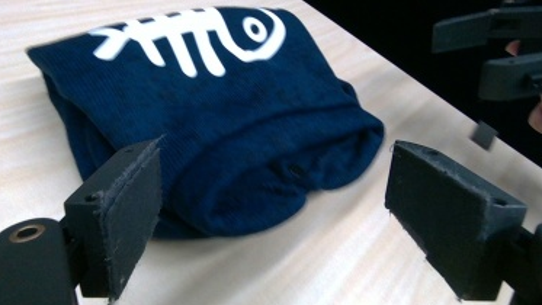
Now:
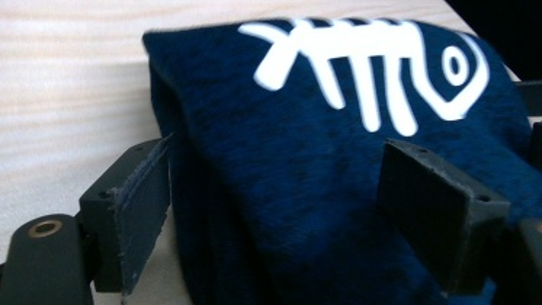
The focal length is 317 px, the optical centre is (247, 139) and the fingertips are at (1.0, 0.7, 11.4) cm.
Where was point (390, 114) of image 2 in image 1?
[204, 65]
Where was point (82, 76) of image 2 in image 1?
out of view
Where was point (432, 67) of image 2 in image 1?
[235, 33]
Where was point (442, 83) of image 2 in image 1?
[246, 41]
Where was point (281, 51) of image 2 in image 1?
[116, 40]
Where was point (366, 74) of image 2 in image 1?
[181, 45]
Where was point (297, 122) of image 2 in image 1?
[133, 77]
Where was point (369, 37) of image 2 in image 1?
[181, 22]
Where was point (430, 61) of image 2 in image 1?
[233, 29]
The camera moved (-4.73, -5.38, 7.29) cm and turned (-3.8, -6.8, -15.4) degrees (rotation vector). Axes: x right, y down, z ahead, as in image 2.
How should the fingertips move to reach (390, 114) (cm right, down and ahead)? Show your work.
Match in image 1: (204, 65)
Lens distortion: small
With the camera's turn undone = (204, 65) rotated by (3.8, 6.8, 15.4) degrees = (265, 39)
Disparity in x = 265 - 390 = -125 px
Pixels from centre = 265 - 247 = 18 px
Depth = (focal length * move right - pixels from centre * move ahead) / disparity = (317 * (-4.73) - 18 * 7.29) / (-125) = (-1499.41 - 131.22) / (-125) = -1630.63 / (-125) = 13.0 cm
Right of the camera = (x - centre x) * depth / focal length = (390 - 247) * 13.0 / 317 = 5.9 cm
Down from the camera = (y - centre y) * depth / focal length = (114 - 139) * 13.0 / 317 = -1.0 cm
From the fingertips = (right, down, depth) - fingertips = (5.9, -1.0, 13.0) - (1.0, 0.7, 11.4) = (4.9, -1.7, 1.6) cm
Between the fingers? no
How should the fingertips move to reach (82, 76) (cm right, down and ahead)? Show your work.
Match in image 1: out of view, so can't triangulate
Estimated depth: about 14.0 cm
Right of the camera = (x - centre x) * depth / focal length = (82 - 247) * 14.0 / 317 = -7.3 cm
Down from the camera = (y - centre y) * depth / focal length = (76 - 139) * 14.0 / 317 = -2.8 cm
From the fingertips = (right, down, depth) - fingertips = (-7.3, -2.8, 14.0) - (1.0, 0.7, 11.4) = (-8.3, -3.5, 2.6) cm
Between the fingers? no
